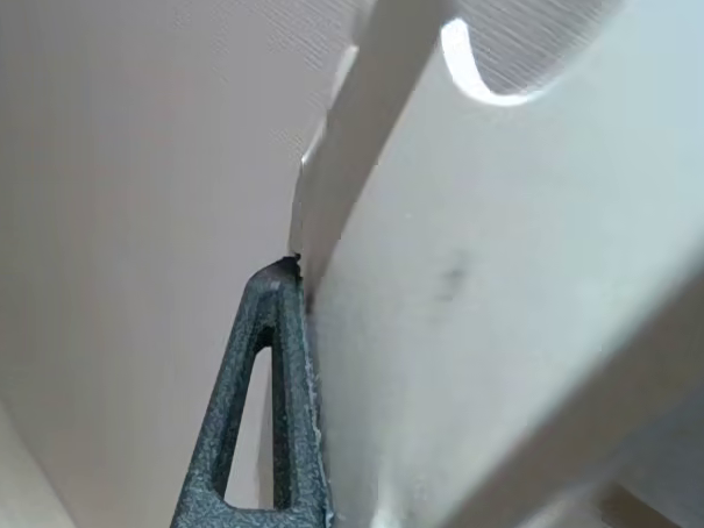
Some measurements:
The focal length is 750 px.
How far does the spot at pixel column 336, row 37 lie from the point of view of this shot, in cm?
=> 19.0
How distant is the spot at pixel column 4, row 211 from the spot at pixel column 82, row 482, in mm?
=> 349
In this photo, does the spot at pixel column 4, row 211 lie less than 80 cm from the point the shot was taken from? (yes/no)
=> Yes
